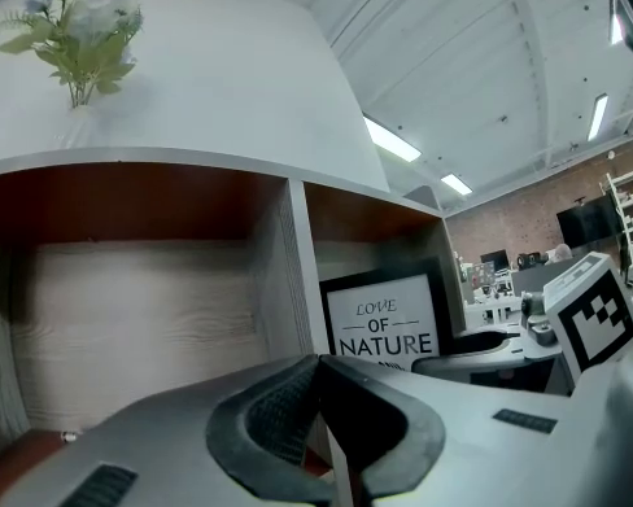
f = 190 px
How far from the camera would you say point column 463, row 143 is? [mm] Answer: 2475 millimeters
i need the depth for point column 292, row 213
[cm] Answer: 12.3 centimeters
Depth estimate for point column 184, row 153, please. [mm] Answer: 104 millimeters
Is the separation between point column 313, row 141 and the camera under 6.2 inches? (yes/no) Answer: no
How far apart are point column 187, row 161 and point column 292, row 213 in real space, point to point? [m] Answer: 0.075 meters
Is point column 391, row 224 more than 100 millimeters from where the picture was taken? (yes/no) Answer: yes
